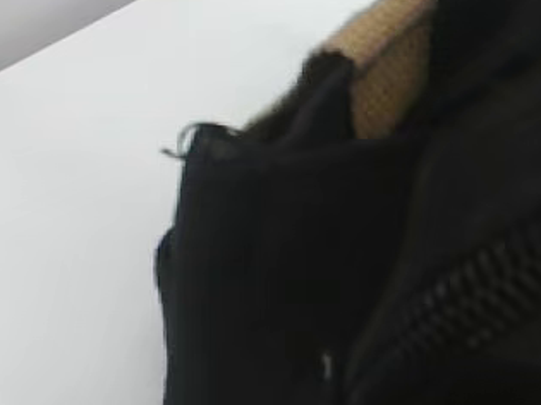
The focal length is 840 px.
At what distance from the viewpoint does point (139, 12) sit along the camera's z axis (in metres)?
0.460

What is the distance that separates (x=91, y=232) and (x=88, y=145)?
0.176ft

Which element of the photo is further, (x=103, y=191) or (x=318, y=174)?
(x=103, y=191)

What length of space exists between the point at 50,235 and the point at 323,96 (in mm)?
244

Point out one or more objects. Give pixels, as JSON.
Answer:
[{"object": "zipper", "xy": [512, 282]}]

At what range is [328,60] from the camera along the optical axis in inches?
5.70

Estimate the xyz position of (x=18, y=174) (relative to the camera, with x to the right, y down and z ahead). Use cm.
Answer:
(-11.0, -1.3, 38.4)

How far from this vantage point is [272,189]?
5.17 inches

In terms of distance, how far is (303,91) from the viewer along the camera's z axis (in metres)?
0.145

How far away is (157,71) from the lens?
16.83 inches

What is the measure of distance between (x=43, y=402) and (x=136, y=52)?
0.198 meters

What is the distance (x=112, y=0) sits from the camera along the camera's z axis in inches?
18.81

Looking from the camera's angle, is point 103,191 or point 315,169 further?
point 103,191

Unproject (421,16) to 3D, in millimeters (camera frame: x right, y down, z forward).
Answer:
(28, -34, 154)

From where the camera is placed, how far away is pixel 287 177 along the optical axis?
0.429 ft

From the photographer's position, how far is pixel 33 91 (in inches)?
16.57
